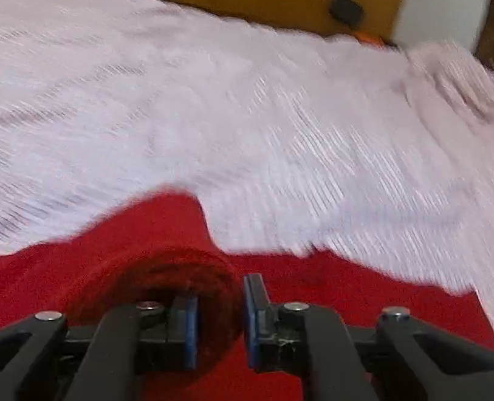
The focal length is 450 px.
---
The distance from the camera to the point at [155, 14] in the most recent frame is 117.7 cm.
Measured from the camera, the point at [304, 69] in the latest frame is 105.0 cm away.
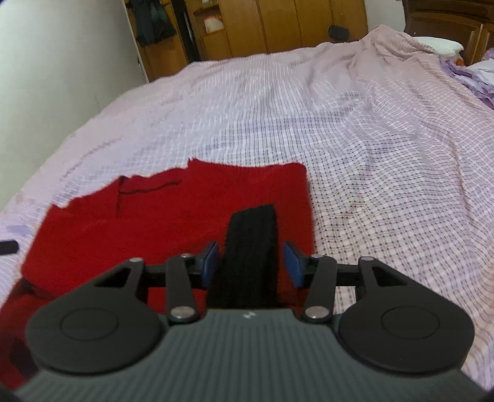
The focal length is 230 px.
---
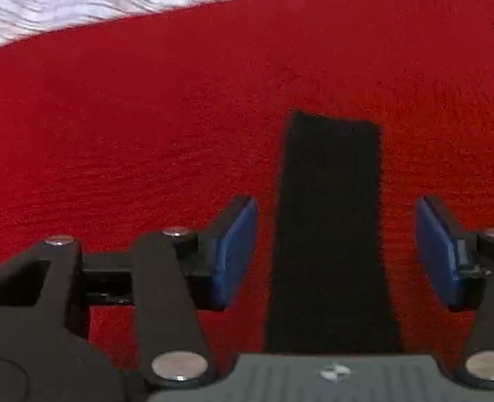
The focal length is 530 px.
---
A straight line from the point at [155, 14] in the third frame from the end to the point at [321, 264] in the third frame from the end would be 99.6 cm long.
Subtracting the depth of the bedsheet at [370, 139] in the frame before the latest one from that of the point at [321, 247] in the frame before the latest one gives -9.7 cm.
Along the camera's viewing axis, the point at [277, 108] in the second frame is 40.4 cm out.
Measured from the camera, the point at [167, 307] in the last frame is 8.4 cm away.
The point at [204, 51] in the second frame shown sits 246.4 cm from the camera.
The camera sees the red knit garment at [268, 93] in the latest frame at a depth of 22.3 cm.
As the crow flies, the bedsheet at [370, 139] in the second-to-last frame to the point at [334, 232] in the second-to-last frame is 16.6 cm.
